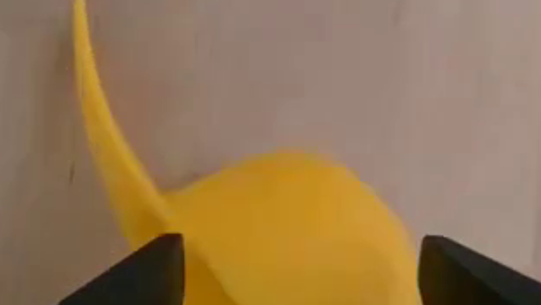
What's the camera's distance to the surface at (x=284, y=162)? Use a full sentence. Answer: The distance between the lens and the surface at (x=284, y=162) is 0.164 m.
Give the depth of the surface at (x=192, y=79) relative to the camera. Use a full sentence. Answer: The surface at (x=192, y=79) appears at a camera distance of 0.178 m.
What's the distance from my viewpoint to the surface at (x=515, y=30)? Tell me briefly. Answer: The surface at (x=515, y=30) is at a depth of 0.224 m.
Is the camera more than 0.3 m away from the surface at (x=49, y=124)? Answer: nope
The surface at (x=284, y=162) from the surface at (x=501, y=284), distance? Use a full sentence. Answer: The distance separating the surface at (x=284, y=162) and the surface at (x=501, y=284) is roughly 0.089 m.
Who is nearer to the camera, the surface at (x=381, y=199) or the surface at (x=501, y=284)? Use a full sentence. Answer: Between the surface at (x=381, y=199) and the surface at (x=501, y=284), the one more in the foreground is the surface at (x=501, y=284).
